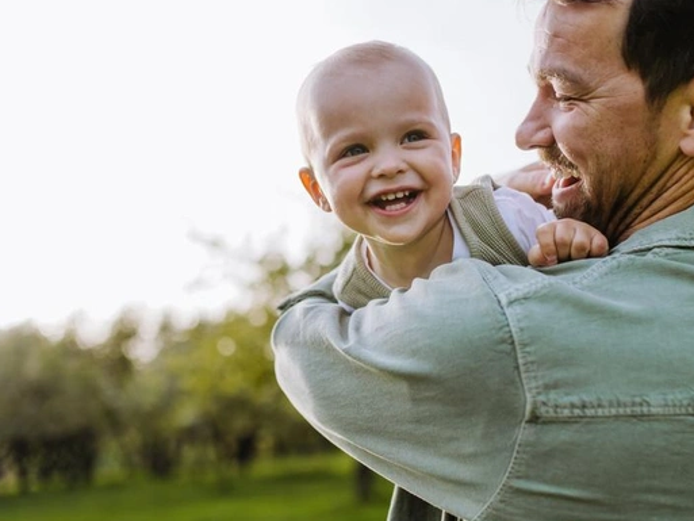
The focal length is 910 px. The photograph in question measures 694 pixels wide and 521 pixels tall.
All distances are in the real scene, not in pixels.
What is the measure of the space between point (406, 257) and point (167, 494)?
3988cm

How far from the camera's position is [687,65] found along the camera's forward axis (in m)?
1.86

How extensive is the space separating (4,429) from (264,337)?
24.5m

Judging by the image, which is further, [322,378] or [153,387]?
[153,387]

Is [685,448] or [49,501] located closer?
[685,448]

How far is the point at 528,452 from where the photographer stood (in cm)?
158

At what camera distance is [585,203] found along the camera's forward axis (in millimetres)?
2096

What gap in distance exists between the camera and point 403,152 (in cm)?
230

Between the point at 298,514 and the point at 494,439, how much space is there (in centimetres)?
2764

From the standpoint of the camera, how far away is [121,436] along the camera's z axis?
158ft

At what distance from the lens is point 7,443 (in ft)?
143

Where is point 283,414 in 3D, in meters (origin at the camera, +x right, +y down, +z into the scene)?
(-2.58, 6.28, 37.33)

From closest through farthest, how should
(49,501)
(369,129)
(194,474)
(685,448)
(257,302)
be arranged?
(685,448) → (369,129) → (257,302) → (49,501) → (194,474)

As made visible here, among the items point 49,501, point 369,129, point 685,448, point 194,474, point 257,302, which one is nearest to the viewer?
point 685,448

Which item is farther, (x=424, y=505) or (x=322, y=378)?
(x=424, y=505)

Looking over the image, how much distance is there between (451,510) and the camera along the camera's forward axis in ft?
5.61

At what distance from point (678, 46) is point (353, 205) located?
88cm

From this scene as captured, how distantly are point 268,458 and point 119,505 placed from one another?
16031 mm

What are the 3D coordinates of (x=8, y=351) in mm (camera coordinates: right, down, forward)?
(-15593, 4171, 42828)

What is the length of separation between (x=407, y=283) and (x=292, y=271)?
20.3 m

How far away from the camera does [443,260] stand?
239cm

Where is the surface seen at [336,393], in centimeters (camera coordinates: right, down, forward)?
(-2, 26, 176)

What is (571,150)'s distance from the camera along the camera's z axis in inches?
80.2
